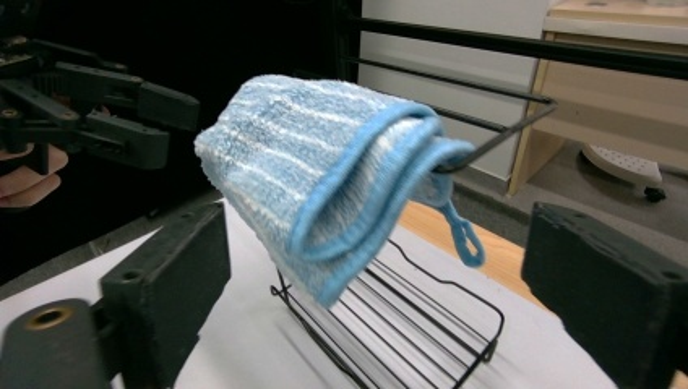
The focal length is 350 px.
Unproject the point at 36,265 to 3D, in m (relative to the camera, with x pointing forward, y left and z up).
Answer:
(1.323, 1.160, -0.268)

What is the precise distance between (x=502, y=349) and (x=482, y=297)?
6.4 centimetres

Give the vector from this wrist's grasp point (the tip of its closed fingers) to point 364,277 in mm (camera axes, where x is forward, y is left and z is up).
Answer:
(332, -18, -99)

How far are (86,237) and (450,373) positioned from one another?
1.550 meters

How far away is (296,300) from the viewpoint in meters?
0.419

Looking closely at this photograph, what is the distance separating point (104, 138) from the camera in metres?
0.193

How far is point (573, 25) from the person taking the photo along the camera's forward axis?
1.071 m

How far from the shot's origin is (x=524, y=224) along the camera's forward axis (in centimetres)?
138.0

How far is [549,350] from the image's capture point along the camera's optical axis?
0.352 meters

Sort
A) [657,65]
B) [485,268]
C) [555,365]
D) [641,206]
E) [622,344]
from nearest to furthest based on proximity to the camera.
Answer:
1. [622,344]
2. [555,365]
3. [485,268]
4. [657,65]
5. [641,206]

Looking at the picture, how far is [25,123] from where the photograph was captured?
17.7 centimetres

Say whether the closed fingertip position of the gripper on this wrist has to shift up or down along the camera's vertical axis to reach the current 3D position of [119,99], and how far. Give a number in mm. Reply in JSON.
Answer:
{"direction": "up", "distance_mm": 73}

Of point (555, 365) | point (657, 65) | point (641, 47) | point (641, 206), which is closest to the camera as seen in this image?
point (555, 365)

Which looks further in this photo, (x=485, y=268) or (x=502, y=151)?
(x=502, y=151)

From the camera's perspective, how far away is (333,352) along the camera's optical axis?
1.201 ft

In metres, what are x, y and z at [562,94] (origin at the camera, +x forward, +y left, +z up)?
(1.234, -0.771, 0.351)

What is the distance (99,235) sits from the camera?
143.6cm

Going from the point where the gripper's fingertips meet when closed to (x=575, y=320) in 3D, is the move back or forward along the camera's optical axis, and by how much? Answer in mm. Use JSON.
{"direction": "back", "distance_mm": 32}

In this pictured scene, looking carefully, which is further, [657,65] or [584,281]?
[657,65]

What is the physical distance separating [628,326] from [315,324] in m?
0.359

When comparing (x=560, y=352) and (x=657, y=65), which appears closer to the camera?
(x=560, y=352)

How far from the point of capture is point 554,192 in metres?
1.527

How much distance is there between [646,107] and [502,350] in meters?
1.139

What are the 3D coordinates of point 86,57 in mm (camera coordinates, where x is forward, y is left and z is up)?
(245, 179, 96)

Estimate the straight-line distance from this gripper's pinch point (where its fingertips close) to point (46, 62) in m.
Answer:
0.246

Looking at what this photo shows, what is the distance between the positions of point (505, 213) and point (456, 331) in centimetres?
119.5

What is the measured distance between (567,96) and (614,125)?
0.575 feet
